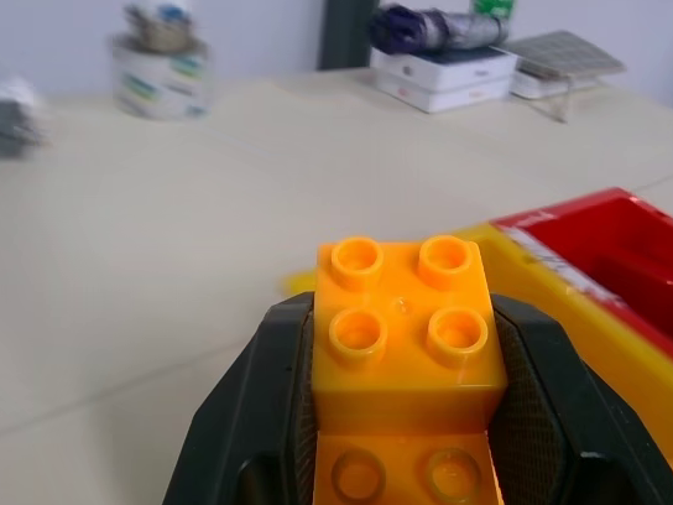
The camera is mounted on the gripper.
> Find the depth of the block near (x=406, y=338). In centimeters, please. Leave out the unit.
8.2
> Find the depth of the spot at (x=429, y=69). In centimeters, please. Leave out the unit.
55.8
> Find the depth of the spot at (x=552, y=214). In centimeters, please. Leave out the unit.
26.5
> Find the depth of the spot at (x=85, y=383). In centimeters, please. Leave out the unit.
23.5
> Find the depth of the spot at (x=187, y=53). In centimeters, please. Leave out the unit.
45.8
> Find the depth of the spot at (x=405, y=402). In centimeters, please. Leave out the unit.
7.8
> Is the spot at (x=637, y=279) less than 10 cm away from where the picture was taken?
No.
